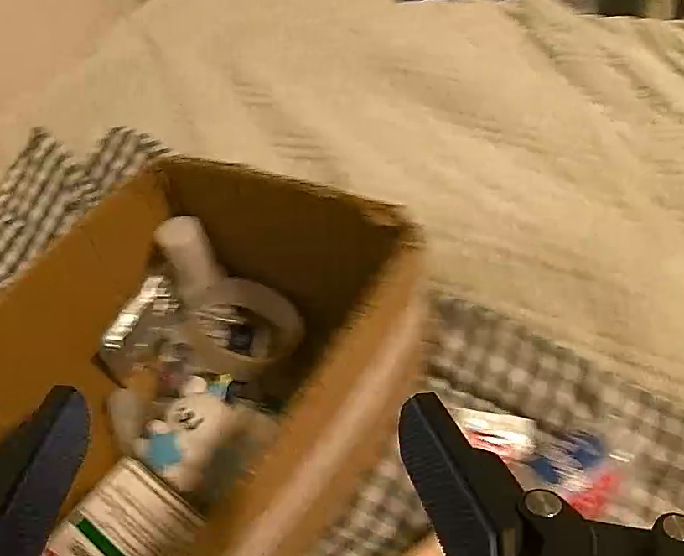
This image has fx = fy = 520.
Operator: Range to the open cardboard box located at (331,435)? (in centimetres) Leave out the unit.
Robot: 23.7
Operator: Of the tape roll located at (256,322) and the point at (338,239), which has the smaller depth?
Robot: point at (338,239)
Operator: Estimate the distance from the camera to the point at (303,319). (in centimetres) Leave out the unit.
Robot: 34.7
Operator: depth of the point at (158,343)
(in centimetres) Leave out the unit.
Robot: 34.3
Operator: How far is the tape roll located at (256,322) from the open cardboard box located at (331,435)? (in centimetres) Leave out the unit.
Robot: 12.5
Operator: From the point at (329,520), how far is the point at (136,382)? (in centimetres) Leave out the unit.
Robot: 16.2
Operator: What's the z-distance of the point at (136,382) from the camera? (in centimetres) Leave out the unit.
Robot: 33.5
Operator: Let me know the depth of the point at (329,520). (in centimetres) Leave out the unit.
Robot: 29.3
